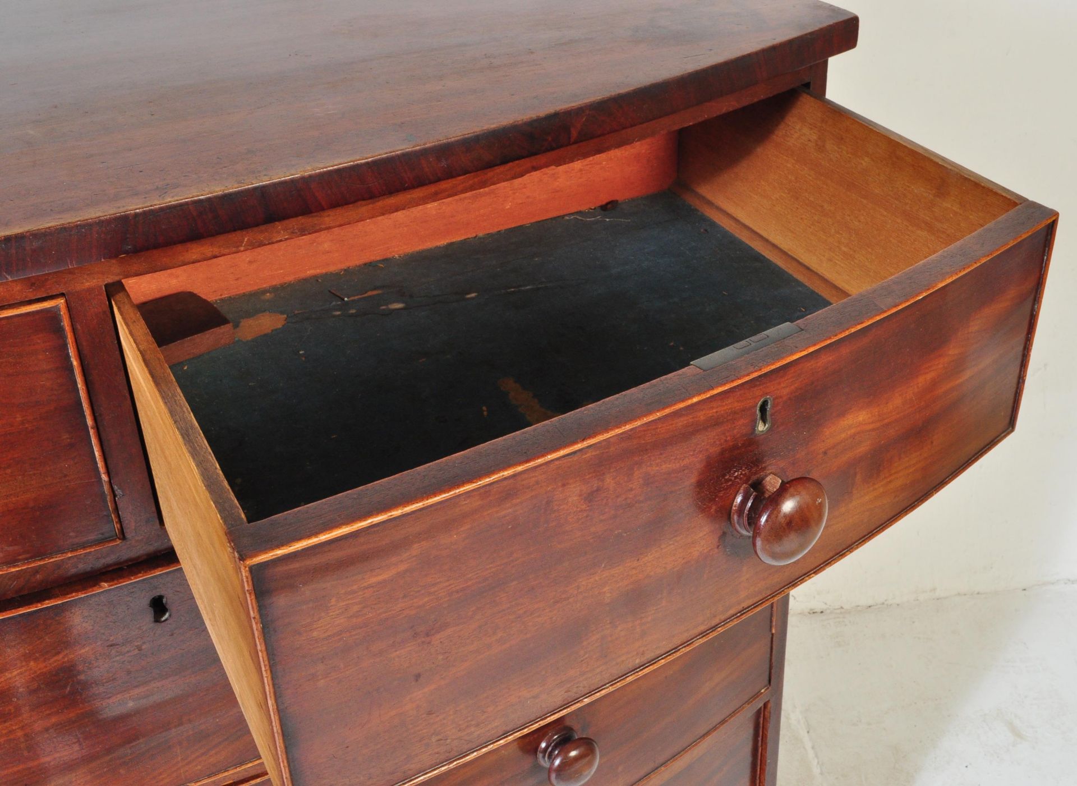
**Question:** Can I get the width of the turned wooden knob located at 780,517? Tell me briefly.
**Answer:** Just about 4.8 cm.

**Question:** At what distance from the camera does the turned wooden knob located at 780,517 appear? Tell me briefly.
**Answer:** Roughly 90.9 cm from the viewpoint.

